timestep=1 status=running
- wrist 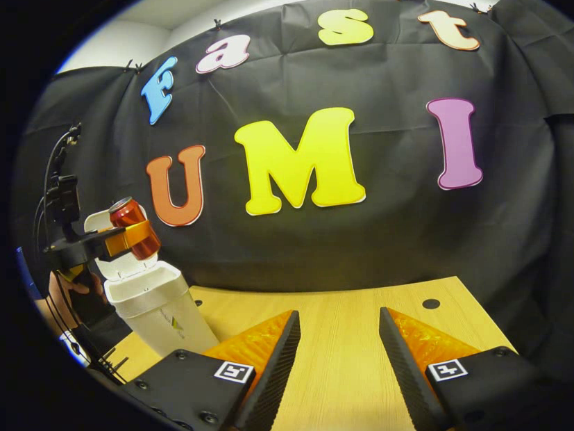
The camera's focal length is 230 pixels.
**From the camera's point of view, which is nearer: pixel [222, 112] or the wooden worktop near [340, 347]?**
the wooden worktop near [340, 347]

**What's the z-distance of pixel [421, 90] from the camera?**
46.0 centimetres

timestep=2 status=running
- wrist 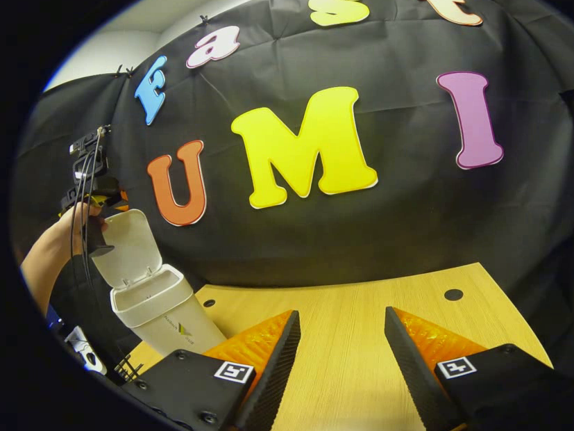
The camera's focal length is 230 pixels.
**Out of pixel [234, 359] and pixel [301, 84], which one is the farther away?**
pixel [301, 84]

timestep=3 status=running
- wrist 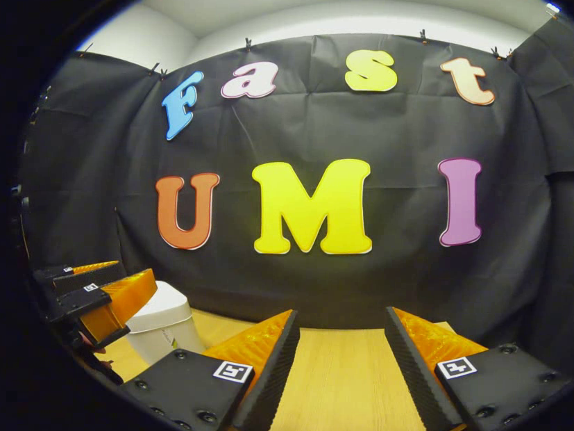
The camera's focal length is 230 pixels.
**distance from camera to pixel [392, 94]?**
58.8 centimetres

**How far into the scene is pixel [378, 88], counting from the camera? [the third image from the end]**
50.1 centimetres

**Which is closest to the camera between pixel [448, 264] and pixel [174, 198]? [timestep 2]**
pixel [448, 264]

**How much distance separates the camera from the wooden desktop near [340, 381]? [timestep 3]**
42.0 centimetres

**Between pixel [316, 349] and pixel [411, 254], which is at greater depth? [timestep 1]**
pixel [411, 254]

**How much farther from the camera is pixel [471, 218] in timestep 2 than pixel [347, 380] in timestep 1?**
12.4 centimetres

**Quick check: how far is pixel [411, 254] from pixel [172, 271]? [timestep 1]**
68.8 centimetres

